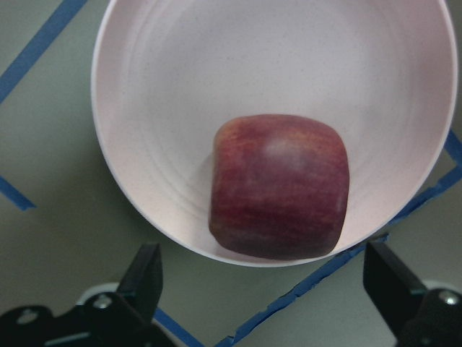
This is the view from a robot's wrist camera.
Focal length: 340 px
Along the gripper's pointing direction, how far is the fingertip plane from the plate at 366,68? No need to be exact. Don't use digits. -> six centimetres
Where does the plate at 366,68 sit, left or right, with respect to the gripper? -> right
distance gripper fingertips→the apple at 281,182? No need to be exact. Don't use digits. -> four centimetres
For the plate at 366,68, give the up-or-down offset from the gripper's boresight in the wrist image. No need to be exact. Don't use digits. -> up by nine centimetres
